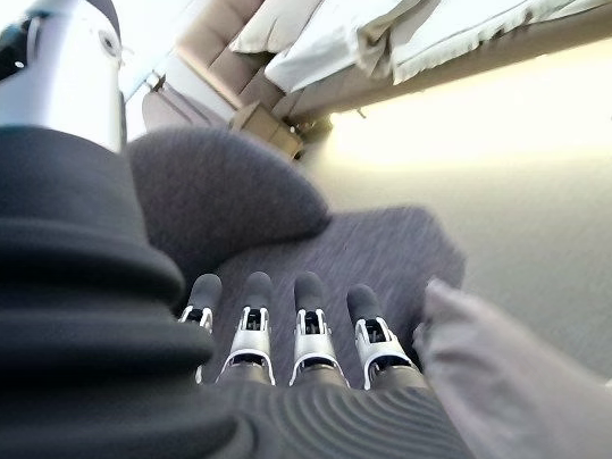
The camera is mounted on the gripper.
Is the cushion located at 522,401 nearer to the point the photo was taken from than pixel 561,6? Yes.
Tell me the distance from the viewpoint to pixel 463,184. Give it in cm. 104.7cm.
camera to pixel 225,39 distance pls
Give it in cm. 193.6cm.
how far pixel 225,39 from pixel 203,235
Give it in cm. 158.7cm.
Which has the lower depth value, pixel 566,350 or pixel 292,85? Pixel 566,350.
Which is further off, pixel 271,94 or pixel 203,235? Pixel 271,94.
